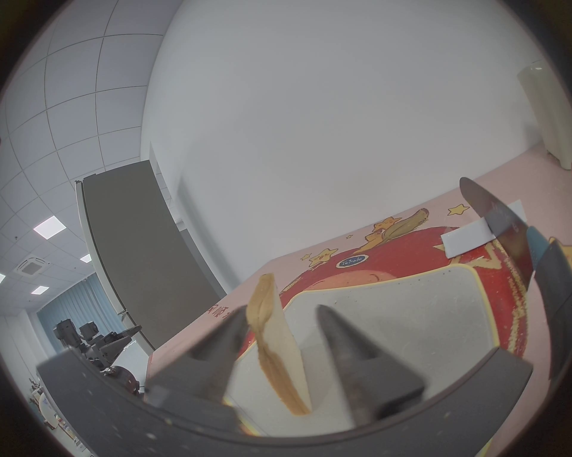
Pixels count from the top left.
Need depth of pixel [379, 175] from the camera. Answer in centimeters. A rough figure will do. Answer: 33 centimeters
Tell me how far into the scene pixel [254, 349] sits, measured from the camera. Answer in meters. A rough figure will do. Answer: 0.18 meters
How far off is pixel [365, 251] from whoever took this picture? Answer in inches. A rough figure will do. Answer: 11 inches
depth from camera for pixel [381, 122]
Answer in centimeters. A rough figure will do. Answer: 28 centimeters
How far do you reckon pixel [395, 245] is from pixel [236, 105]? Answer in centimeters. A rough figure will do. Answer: 66 centimeters
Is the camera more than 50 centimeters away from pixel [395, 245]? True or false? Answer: false
